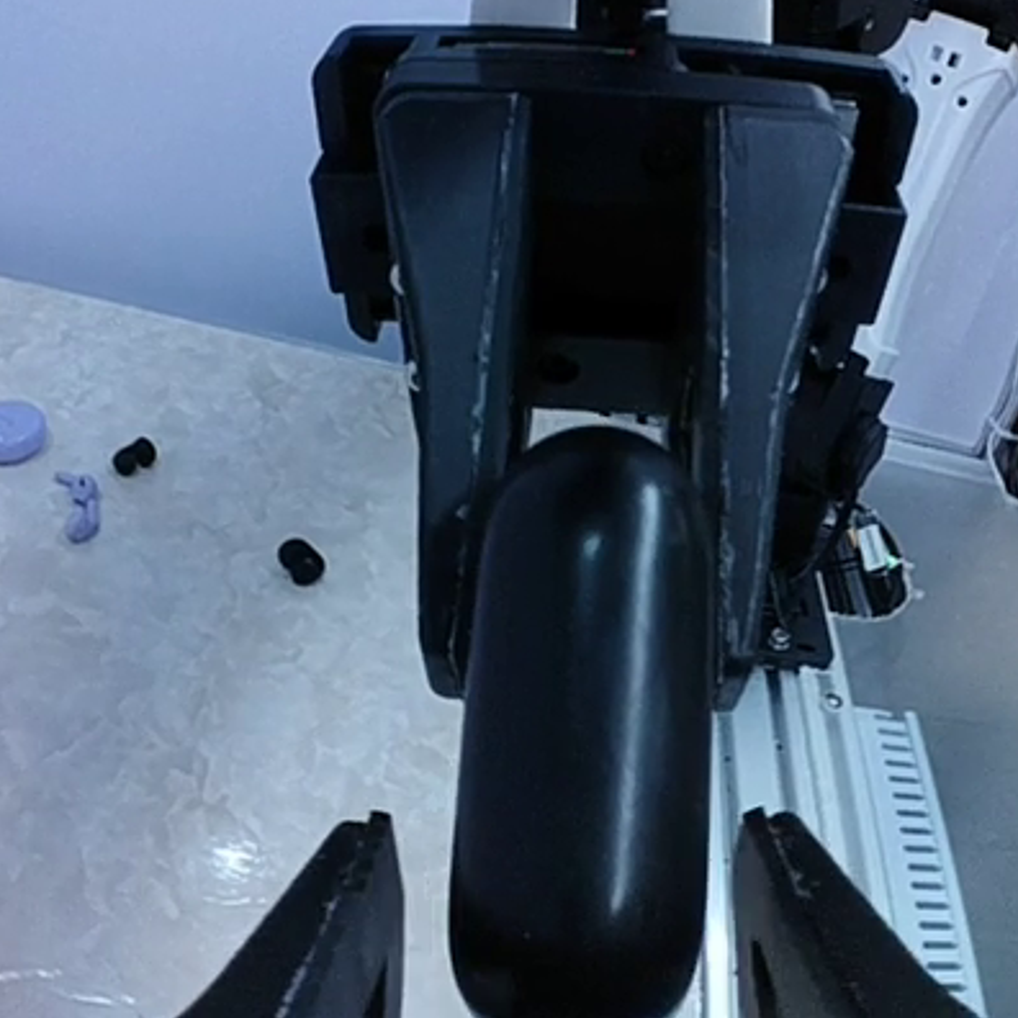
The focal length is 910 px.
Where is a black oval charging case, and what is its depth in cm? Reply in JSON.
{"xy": [592, 767], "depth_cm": 7.8}
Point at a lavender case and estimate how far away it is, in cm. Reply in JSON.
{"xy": [8, 430], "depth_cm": 47.5}
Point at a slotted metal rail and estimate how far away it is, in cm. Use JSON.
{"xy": [888, 818], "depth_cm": 38.9}
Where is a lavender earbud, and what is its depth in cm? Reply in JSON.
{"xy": [78, 505], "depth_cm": 45.7}
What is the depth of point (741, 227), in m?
0.12
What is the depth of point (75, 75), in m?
0.65
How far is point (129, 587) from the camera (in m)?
0.42
